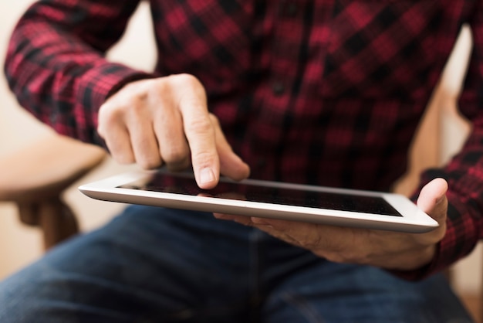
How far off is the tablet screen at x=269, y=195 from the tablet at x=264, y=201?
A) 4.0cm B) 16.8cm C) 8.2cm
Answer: A)
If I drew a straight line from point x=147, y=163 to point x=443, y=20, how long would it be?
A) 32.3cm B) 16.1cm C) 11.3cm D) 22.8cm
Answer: A)
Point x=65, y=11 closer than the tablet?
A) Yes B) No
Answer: B)
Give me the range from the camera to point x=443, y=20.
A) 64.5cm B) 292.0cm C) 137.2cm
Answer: A)
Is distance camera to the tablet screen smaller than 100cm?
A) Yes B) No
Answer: A)
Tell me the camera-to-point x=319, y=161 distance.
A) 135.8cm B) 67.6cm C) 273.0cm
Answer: B)
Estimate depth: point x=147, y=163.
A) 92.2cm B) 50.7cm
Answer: B)
